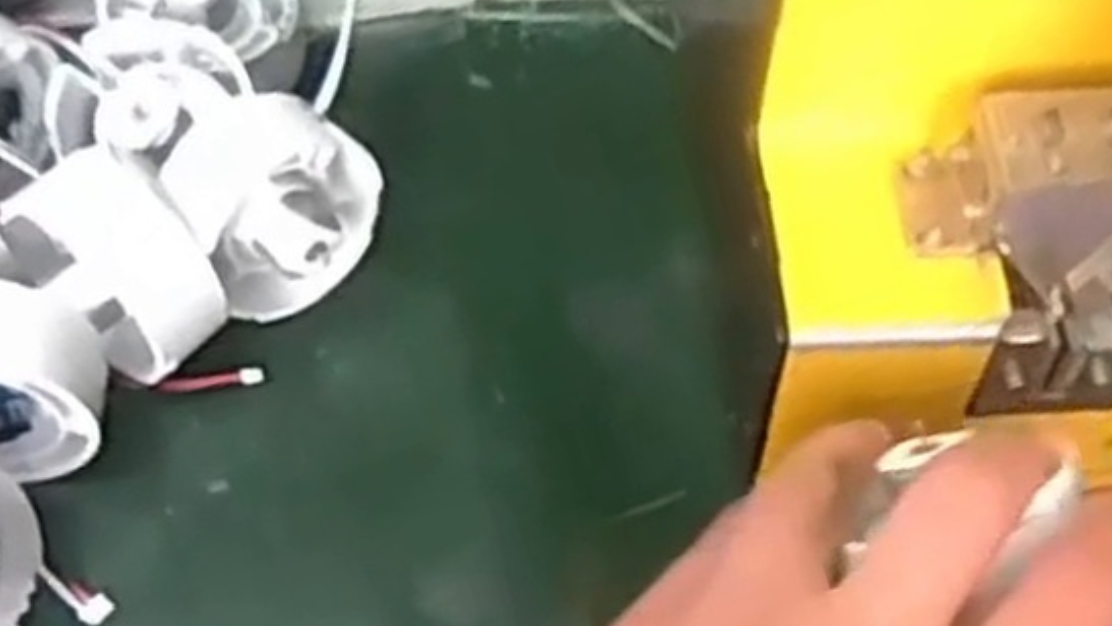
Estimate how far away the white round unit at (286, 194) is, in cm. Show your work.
Edges: (224, 99), (333, 294)
Real size ≈ 5.8 cm
Size in pixels = √((333 − 224)² + (294 − 99)²) = 223 px
Focal length ≈ 1480 px
Distance = focal length × real size / size in pixels = 1480 × 5.8 / 223 = 38.5 cm
